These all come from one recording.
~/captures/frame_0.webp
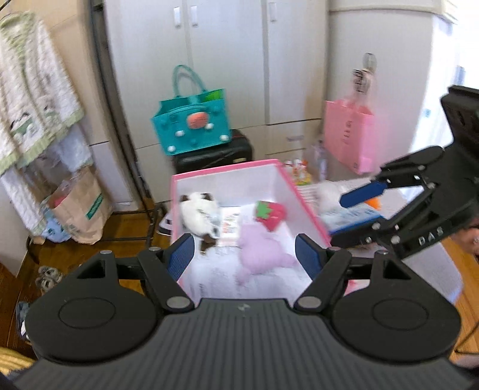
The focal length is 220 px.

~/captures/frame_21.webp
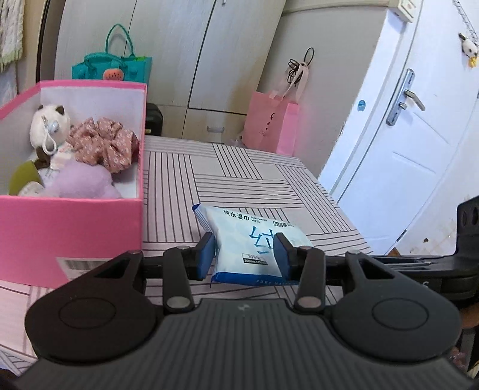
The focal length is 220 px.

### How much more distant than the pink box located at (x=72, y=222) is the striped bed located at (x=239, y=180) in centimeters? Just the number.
27.5

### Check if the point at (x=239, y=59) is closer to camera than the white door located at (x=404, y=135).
No.

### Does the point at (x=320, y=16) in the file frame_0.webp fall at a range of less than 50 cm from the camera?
No.

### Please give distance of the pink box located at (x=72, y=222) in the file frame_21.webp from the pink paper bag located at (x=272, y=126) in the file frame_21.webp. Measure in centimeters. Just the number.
81.0

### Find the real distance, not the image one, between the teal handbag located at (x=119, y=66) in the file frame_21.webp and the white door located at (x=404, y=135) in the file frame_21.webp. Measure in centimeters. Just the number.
108.9

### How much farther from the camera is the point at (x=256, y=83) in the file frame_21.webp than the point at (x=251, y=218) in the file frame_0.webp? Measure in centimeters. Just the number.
65.2

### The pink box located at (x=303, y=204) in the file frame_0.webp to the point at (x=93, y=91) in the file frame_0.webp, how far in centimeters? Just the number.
113.2

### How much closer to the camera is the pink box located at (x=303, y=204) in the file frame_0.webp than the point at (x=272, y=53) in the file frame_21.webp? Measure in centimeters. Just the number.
69.3

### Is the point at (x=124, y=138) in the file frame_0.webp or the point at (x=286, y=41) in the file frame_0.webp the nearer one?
point at (x=286, y=41) in the file frame_0.webp

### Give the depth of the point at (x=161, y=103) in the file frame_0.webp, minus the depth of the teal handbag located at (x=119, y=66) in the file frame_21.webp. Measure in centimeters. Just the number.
23.1

